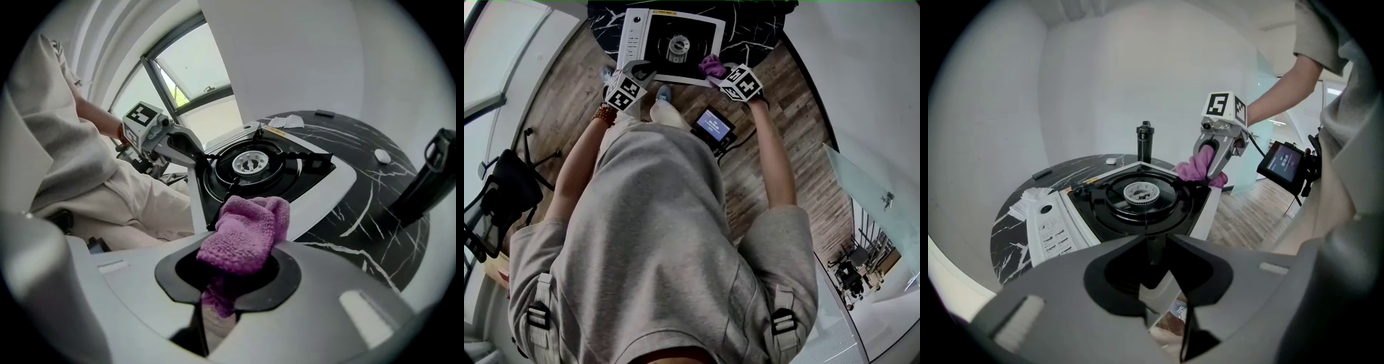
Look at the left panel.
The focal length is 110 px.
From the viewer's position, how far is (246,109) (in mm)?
765

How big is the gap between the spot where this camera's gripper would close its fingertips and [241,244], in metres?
0.046

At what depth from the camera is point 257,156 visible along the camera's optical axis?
20.9cm

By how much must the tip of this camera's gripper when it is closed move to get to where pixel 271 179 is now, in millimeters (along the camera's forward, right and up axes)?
(46, 68, 53)

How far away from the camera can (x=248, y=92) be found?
0.659m

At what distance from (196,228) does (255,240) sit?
0.340 ft

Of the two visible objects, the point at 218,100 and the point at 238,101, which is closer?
the point at 238,101

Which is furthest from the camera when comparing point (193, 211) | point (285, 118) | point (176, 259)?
point (285, 118)

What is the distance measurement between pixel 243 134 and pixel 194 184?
190 millimetres

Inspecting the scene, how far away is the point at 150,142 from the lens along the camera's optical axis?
7.87 inches

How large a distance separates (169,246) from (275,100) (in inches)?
37.22

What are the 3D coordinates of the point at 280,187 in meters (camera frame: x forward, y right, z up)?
(0.144, 0.071, -0.010)

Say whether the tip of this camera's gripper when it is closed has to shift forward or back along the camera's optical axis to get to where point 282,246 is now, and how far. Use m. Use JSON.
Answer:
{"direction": "back", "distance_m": 0.041}

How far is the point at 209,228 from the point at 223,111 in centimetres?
130.0

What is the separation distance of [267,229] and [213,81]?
1.603m

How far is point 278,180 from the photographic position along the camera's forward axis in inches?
5.97

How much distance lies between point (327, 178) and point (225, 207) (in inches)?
5.91

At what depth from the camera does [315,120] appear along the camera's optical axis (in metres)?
0.381

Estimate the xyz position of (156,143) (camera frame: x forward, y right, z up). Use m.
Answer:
(0.204, -0.162, 0.080)

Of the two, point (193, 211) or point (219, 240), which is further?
point (193, 211)

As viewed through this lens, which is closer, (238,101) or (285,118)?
(285,118)

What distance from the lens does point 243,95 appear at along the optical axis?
26.99 inches

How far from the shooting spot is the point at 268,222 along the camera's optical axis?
0.078m

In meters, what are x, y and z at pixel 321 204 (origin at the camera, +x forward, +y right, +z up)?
(0.108, 0.113, -0.031)

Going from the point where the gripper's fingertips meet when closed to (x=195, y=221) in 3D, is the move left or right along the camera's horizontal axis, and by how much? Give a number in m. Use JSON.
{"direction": "left", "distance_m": 0.044}

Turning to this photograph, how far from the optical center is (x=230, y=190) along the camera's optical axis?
14.8 centimetres

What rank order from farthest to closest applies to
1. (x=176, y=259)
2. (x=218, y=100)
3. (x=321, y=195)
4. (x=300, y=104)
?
1. (x=218, y=100)
2. (x=300, y=104)
3. (x=321, y=195)
4. (x=176, y=259)
